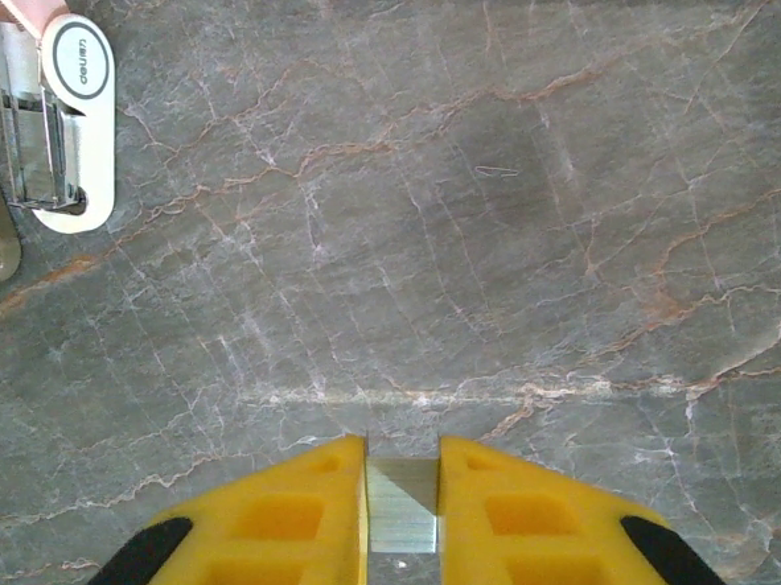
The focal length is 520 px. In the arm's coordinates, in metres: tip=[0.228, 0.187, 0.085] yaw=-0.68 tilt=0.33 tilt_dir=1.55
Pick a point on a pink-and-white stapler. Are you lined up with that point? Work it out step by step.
Pink-and-white stapler: pixel (75, 128)
Going straight down, the gripper lands at: (406, 461)
Error right in the image ≈ -0.113 m
Error up in the image ≈ 0.065 m
Image right, in the arm's axes = (cos(yaw), sin(yaw)) = (cos(-0.68), sin(-0.68)) = (0.778, -0.629)
Image up, in the arm's axes = (-sin(yaw), cos(yaw)) = (0.629, 0.778)
Move = error right × image right + error up × image up = -0.113 × (0.778, -0.629) + 0.065 × (0.629, 0.778) = (-0.047, 0.122) m
New position = tip + move = (0.228, 0.187) + (-0.047, 0.122) = (0.181, 0.309) m
Distance to move = √((-0.047)² + 0.122²) = 0.131 m
Lined up (within 0.02 m)? 0.131 ≥ 0.02, so no
